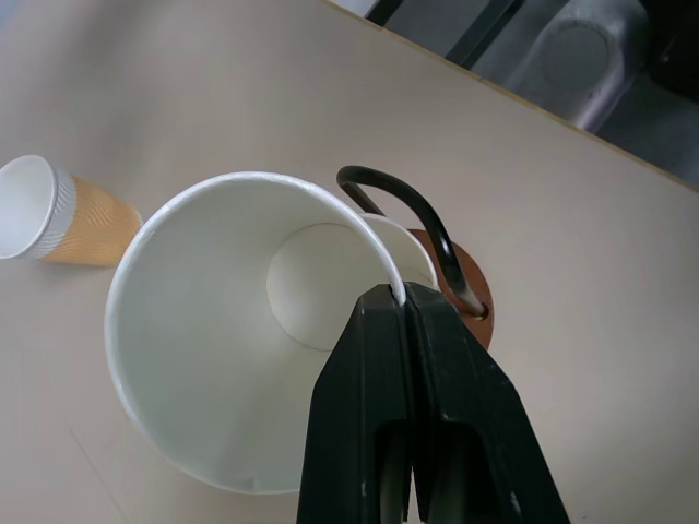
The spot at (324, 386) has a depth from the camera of 6.5 cm.
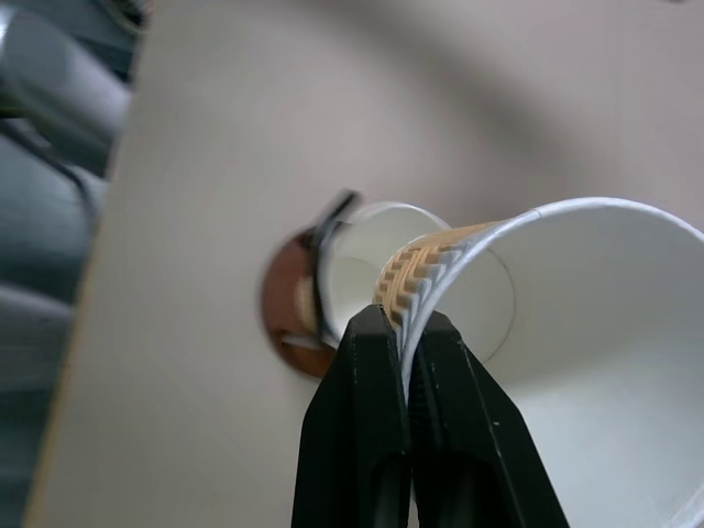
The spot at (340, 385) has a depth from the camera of 7.0 cm.
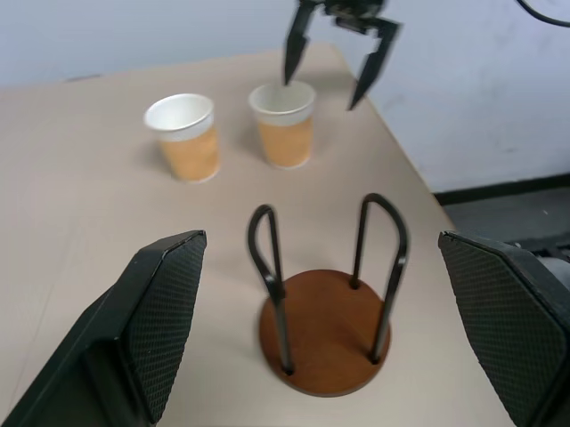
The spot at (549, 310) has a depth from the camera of 6.2 cm.
